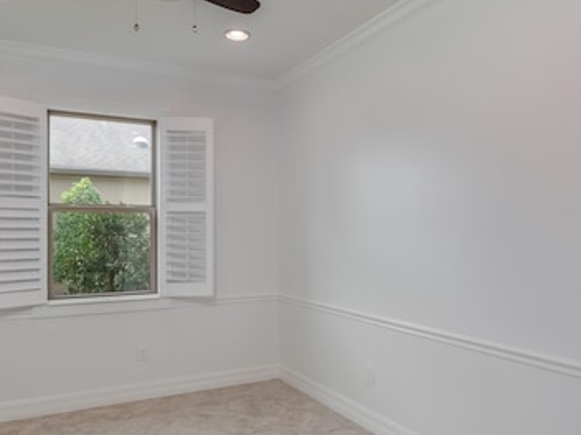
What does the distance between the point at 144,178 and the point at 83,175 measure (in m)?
0.49

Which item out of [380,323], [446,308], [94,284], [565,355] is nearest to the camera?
[565,355]

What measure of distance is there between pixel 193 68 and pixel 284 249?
175 cm

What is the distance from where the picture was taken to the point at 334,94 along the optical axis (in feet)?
12.3

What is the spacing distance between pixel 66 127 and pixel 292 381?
2.82 meters

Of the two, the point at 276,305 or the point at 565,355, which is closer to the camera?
the point at 565,355

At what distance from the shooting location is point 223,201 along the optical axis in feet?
14.2

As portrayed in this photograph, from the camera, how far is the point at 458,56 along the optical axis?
106 inches

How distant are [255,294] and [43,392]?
6.00 ft

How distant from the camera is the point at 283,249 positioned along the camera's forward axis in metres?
4.46

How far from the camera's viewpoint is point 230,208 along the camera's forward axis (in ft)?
14.3

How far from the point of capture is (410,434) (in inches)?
118

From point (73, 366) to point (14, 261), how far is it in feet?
3.05

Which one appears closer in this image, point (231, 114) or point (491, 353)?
point (491, 353)

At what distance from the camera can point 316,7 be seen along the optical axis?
302 cm

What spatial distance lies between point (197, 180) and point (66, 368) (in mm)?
1782

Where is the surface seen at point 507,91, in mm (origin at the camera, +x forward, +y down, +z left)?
(2435, -617, -1057)

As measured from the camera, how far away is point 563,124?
2.18 meters

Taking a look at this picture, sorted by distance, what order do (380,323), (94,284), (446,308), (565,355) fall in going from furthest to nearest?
(94,284), (380,323), (446,308), (565,355)

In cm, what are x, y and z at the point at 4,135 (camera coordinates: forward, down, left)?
(346, -58, 203)

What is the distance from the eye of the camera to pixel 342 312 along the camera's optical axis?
3.65m

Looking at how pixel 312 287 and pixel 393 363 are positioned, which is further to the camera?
pixel 312 287

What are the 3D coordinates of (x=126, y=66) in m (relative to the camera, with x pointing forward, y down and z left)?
(3.96, -1.22, 1.33)
